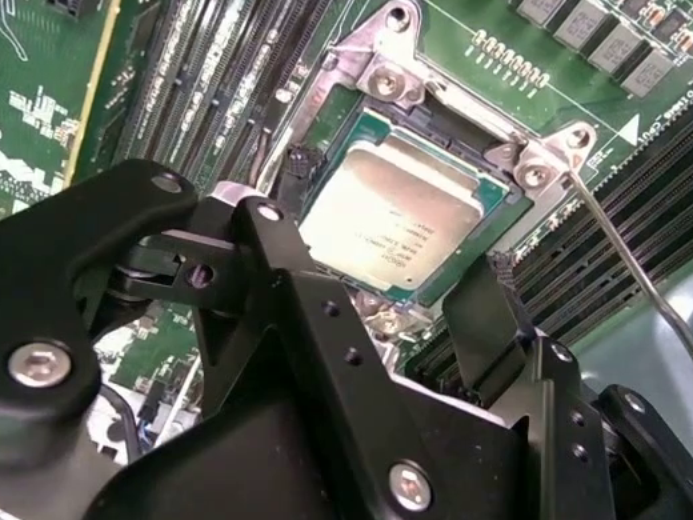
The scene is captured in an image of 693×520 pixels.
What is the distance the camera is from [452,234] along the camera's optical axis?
15.1cm

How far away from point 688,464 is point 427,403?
0.189 ft

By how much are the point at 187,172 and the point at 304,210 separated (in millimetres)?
35

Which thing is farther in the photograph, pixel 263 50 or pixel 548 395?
pixel 263 50

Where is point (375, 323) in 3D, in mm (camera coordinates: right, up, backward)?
(10, -21, -179)

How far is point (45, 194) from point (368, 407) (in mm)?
140

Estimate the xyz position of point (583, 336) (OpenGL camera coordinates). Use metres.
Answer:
(0.081, -0.026, -0.180)

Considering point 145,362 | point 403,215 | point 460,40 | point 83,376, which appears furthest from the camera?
point 145,362

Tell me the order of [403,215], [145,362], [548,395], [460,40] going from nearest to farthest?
[548,395] → [460,40] → [403,215] → [145,362]

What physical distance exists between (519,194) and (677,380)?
0.243 ft

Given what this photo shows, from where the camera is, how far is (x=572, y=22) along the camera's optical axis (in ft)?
0.37

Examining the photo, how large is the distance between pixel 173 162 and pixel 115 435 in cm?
18.7

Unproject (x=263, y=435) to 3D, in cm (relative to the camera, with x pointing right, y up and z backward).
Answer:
(-1.1, -2.3, -7.0)

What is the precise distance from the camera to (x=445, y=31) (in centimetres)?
12.2

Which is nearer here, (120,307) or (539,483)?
(539,483)

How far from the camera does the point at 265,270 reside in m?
0.10

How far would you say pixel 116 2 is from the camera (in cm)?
9.3

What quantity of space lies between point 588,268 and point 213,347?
0.11 meters

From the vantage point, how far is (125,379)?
22.5 cm

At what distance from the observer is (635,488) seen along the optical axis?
0.340ft

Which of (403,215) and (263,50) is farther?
(403,215)

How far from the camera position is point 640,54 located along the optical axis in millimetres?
117

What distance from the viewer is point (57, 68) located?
13.7cm
